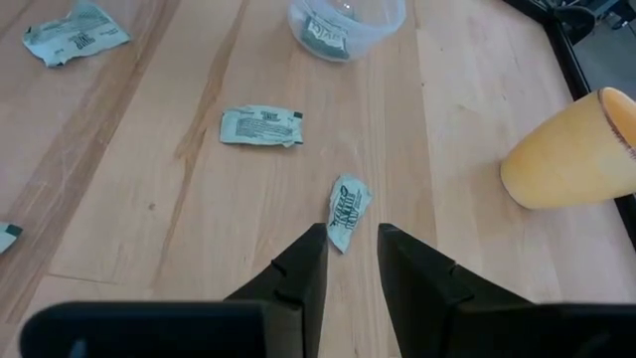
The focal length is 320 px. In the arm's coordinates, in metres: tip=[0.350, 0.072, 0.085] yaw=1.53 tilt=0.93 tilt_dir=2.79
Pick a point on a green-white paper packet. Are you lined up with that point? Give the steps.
Green-white paper packet: at (84, 34)
Spot straight below the gripper: (276, 287)
Offset right in the image: about -0.139 m
Offset up in the image: about 0.139 m
Image right, in the arm's axes = (cos(yaw), sin(yaw)) = (cos(1.53), sin(1.53)) = (0.041, 0.999)
Image up, in the arm's axes = (-sin(yaw), cos(yaw)) = (-0.999, 0.041)
Move = offset right * image right + offset up * image up = -0.139 * (0.041, 0.999) + 0.139 * (-0.999, 0.041) = (-0.145, -0.133) m
Goal = tip + move = (0.350, 0.072) + (-0.145, -0.133) = (0.205, -0.061) m
Distance to move = sqrt((-0.145)^2 + (-0.133)^2) = 0.197 m
Lined up (within 0.02 m)? 0.197 >= 0.02, so no
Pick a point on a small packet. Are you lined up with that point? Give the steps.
Small packet: at (352, 197)
Spot straight below the gripper: (276, 287)
Offset right in the image: about 0.051 m
Offset up in the image: about 0.067 m
Image right, in the arm's axes = (cos(yaw), sin(yaw)) = (cos(1.53), sin(1.53)) = (0.041, 0.999)
Image up, in the arm's axes = (-sin(yaw), cos(yaw)) = (-0.999, 0.041)
Move = offset right * image right + offset up * image up = 0.051 * (0.041, 0.999) + 0.067 * (-0.999, 0.041) = (-0.065, 0.054) m
Goal = tip + move = (0.350, 0.072) + (-0.065, 0.054) = (0.285, 0.126) m
Distance to move = sqrt((-0.065)^2 + 0.054^2) = 0.085 m
Lined up (within 0.02 m)? 0.085 >= 0.02, so no
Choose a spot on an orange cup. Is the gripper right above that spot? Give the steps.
Orange cup: at (568, 167)
Spot straight below the gripper: (276, 287)
Offset right in the image: about 0.223 m
Offset up in the image: about 0.101 m
Image right, in the arm's axes = (cos(yaw), sin(yaw)) = (cos(1.53), sin(1.53)) = (0.041, 0.999)
Image up, in the arm's axes = (-sin(yaw), cos(yaw)) = (-0.999, 0.041)
Move = offset right * image right + offset up * image up = 0.223 * (0.041, 0.999) + 0.101 * (-0.999, 0.041) = (-0.092, 0.227) m
Goal = tip + move = (0.350, 0.072) + (-0.092, 0.227) = (0.258, 0.299) m
Distance to move = sqrt((-0.092)^2 + 0.227^2) = 0.245 m
Lined up (within 0.02 m)? 0.245 >= 0.02, so no
